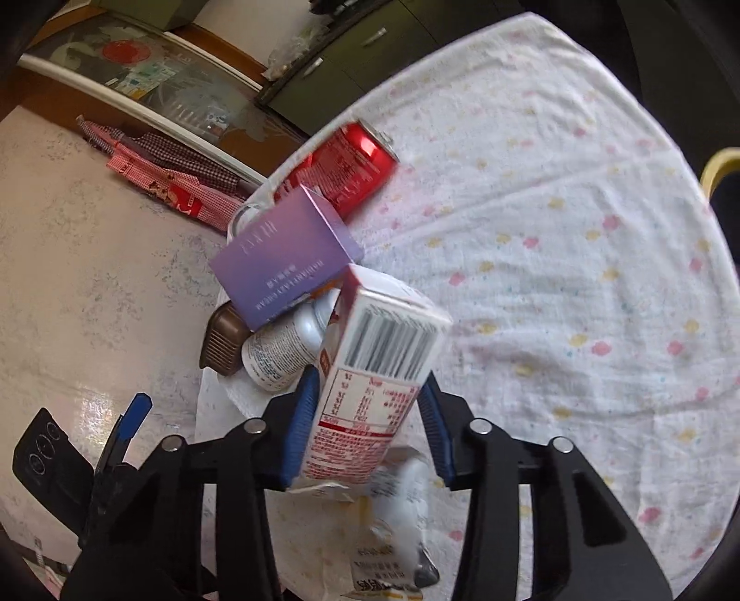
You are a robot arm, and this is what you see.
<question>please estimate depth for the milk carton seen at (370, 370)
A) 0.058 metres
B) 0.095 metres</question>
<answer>B)</answer>
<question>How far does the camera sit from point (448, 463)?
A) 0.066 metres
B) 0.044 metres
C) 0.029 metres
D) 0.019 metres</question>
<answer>A)</answer>
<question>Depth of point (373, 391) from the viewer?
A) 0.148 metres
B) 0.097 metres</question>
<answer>B)</answer>
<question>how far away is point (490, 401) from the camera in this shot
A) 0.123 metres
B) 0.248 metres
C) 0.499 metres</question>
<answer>A)</answer>
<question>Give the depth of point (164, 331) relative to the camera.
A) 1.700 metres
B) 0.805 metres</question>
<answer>B)</answer>
